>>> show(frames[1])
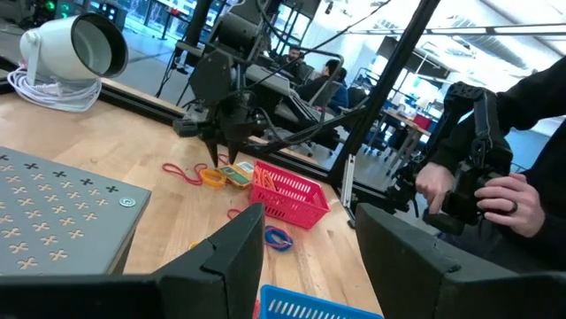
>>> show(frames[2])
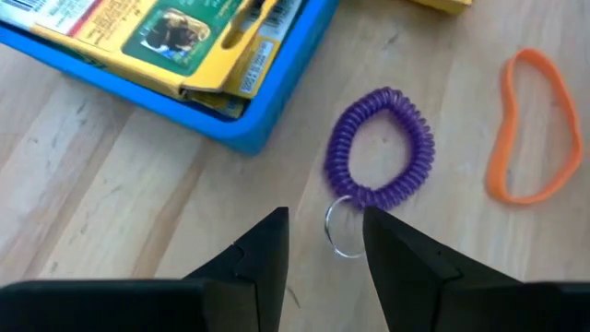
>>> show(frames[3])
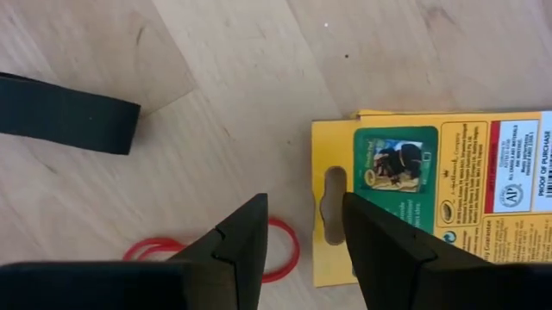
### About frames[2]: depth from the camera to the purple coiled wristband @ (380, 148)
The camera is 0.134 metres from the purple coiled wristband @ (380, 148).

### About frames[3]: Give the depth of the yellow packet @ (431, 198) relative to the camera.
It's roughly 0.110 metres from the lens.

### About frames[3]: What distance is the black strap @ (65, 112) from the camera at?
Depth: 0.100 metres.

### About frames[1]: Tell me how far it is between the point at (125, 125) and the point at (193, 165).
About 0.177 metres, straight-line.

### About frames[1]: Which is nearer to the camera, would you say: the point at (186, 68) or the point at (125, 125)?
I'd say the point at (125, 125).

